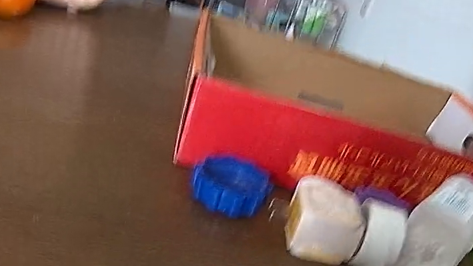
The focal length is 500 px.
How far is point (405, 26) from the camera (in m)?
1.733
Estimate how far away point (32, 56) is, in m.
0.440
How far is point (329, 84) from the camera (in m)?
0.583
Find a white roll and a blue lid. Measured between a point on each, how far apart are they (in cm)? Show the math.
White roll: at (384, 236), depth: about 31.0 cm
Blue lid: at (228, 185), depth: about 33.6 cm
Offset in the image plane: about 10.7 cm
Depth offset = 33.6 - 31.0 = 2.6 cm
Straight-line distance = sqrt(offset in the image plane^2 + depth offset^2) = sqrt(10.7^2 + 2.6^2) = 11.0 cm
